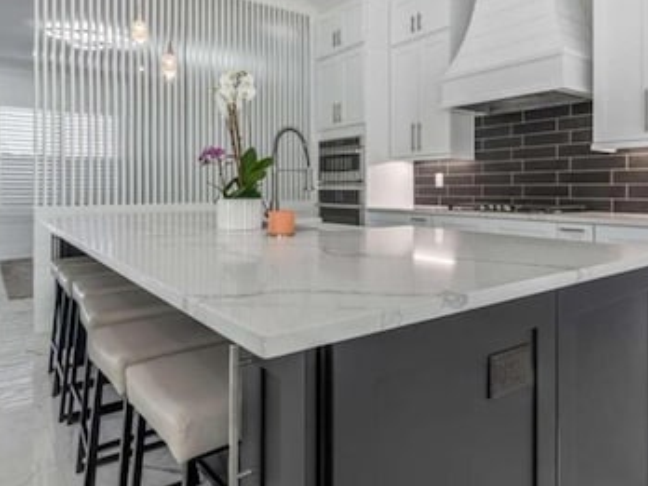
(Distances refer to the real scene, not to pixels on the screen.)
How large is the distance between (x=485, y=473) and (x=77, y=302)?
1702 mm

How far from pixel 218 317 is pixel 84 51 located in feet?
12.7

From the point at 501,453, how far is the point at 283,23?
4.76 meters

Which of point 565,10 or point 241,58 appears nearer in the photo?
point 565,10

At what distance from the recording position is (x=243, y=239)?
186 cm

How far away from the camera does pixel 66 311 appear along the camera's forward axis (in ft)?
9.08

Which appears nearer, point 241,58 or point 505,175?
point 505,175

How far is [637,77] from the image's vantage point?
2715 millimetres

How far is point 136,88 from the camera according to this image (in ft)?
13.6

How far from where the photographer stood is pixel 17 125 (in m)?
7.56

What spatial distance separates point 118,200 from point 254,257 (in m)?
3.17

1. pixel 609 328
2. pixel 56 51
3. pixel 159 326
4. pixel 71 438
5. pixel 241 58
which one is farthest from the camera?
pixel 241 58

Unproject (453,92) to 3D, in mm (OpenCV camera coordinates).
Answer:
(978, -1133, 3630)

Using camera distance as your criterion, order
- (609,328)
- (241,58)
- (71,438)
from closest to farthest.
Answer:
1. (609,328)
2. (71,438)
3. (241,58)

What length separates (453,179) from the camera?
446 cm

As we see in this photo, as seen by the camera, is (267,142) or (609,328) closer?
(609,328)

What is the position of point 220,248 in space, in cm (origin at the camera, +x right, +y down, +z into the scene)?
(-30, 1, 157)

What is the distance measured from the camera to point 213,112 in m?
4.51

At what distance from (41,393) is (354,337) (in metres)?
2.70

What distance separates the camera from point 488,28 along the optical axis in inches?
135

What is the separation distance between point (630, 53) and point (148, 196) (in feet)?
12.0

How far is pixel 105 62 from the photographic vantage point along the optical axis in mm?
4005

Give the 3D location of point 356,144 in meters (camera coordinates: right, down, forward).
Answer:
(0.33, -0.97, 4.83)
